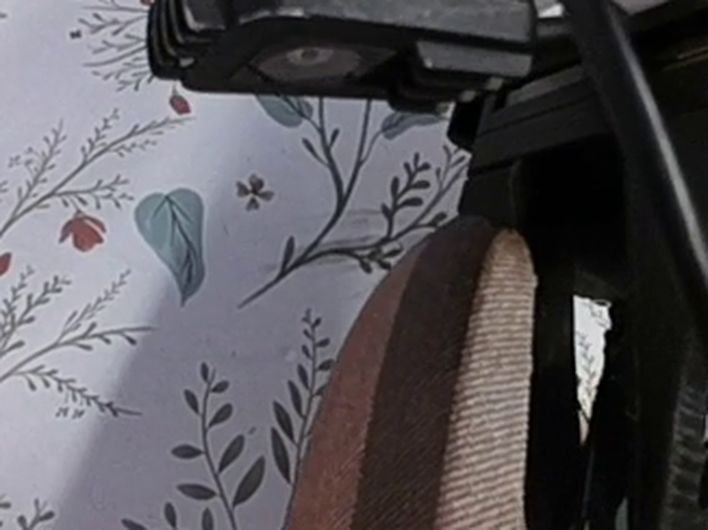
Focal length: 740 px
Operator: For this photo, is point (257, 463) or point (444, 3) closer to the camera? Reply in plain English.
Robot: Point (444, 3) is nearer.
Operator: Seen from the camera, which is farther off, point (693, 22) or point (274, 135)? Reply in plain English.
Robot: I think point (274, 135).
Operator: What is the depth value of point (311, 259)? Reply in plain English.
Robot: 20.3 cm from the camera.
